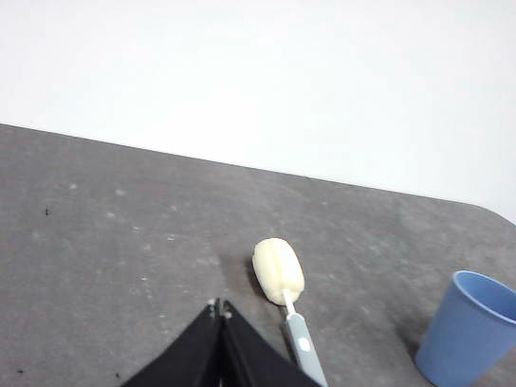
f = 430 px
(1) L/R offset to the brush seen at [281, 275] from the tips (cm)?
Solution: Just about 6.9 centimetres right.
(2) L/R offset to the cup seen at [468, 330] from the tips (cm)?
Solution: Just about 23.9 centimetres right.
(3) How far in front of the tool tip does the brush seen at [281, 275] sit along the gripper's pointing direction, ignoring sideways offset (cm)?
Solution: Still 31.6 centimetres.
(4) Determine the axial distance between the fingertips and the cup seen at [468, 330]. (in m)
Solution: Still 0.240 metres.
